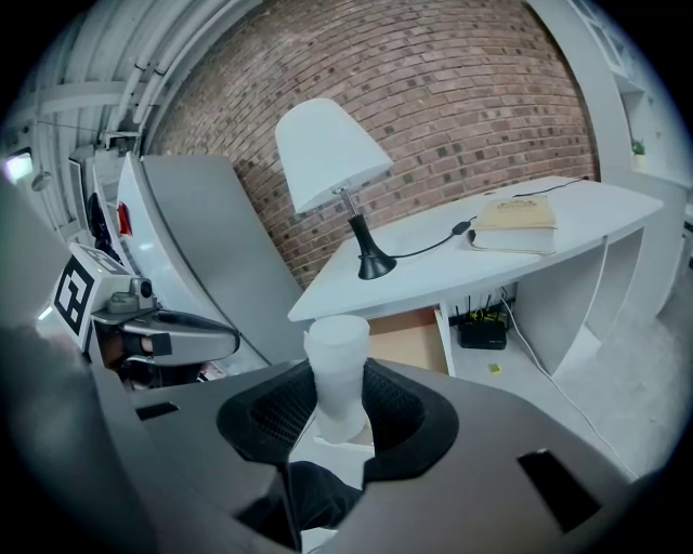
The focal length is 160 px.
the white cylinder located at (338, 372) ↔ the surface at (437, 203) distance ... 84.3 cm.
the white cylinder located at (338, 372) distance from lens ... 9.0 cm.
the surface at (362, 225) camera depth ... 34.1 cm.
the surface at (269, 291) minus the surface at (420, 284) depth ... 50.0 cm.
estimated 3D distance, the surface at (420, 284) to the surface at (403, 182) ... 61.8 cm.
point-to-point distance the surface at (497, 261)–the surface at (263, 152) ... 106.9 cm.
